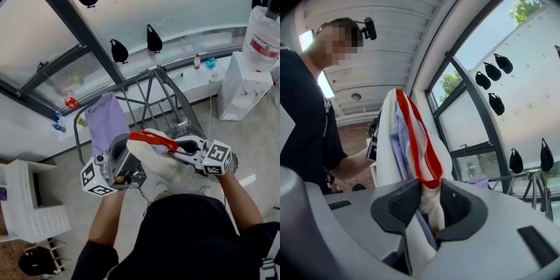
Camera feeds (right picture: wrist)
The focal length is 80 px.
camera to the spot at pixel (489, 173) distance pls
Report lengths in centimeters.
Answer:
About 79.8 cm.
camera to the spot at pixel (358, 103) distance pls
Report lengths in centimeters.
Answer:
About 190.3 cm.
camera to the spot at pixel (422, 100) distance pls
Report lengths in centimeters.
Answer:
About 168.6 cm.
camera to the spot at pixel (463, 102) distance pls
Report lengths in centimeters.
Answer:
About 98.8 cm.
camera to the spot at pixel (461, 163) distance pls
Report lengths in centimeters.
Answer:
About 126.6 cm.
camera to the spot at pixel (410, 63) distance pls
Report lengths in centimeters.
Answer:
About 129.8 cm.
